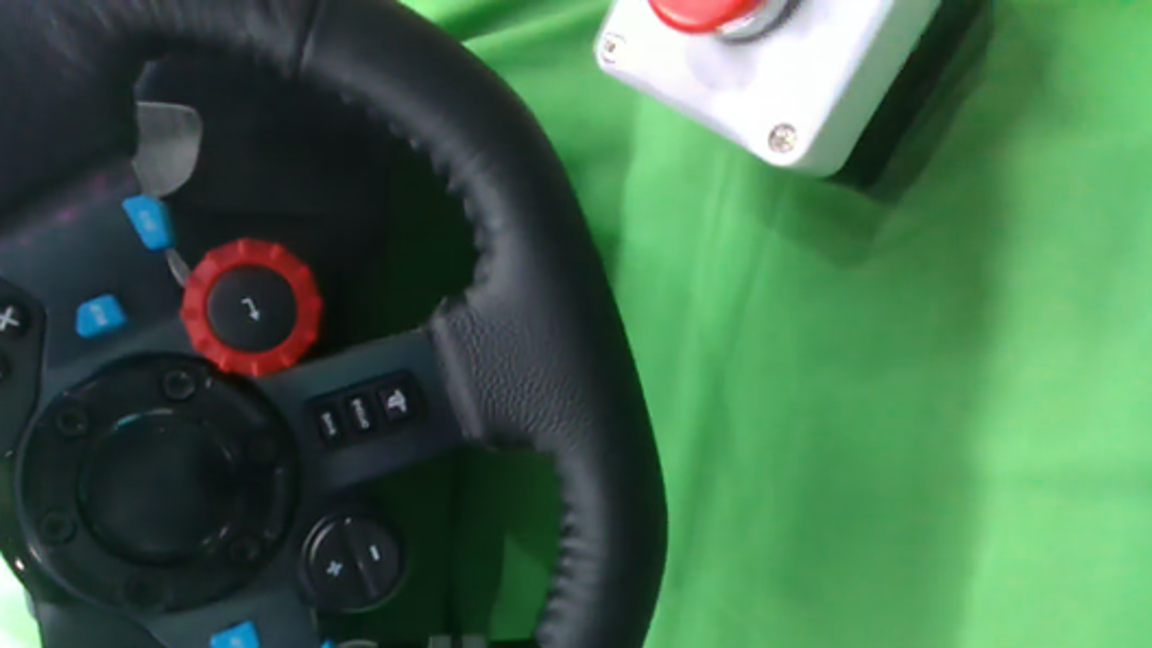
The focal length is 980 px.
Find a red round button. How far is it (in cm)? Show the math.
Pixel: (241, 254)
Endpoints: (184, 296), (319, 319)
Apparent span = sqrt((319 - 184)**2 + (319 - 296)**2) = 137 px
Real span ~ 3.4 cm
Depth = focal length * real span / apparent span = 980 * 3.4 / 137 = 24.3 cm
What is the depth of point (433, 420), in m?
0.27
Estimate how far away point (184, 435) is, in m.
0.26
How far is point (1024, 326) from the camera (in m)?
0.28
